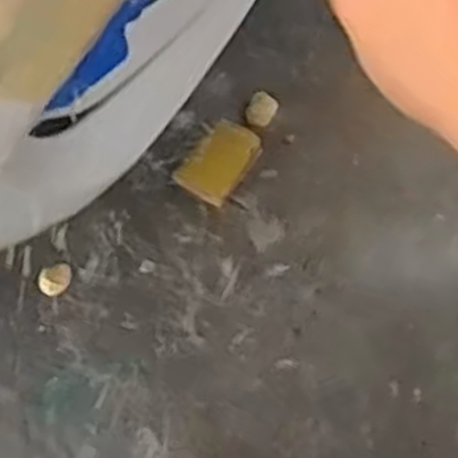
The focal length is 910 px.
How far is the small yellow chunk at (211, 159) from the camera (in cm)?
88.7
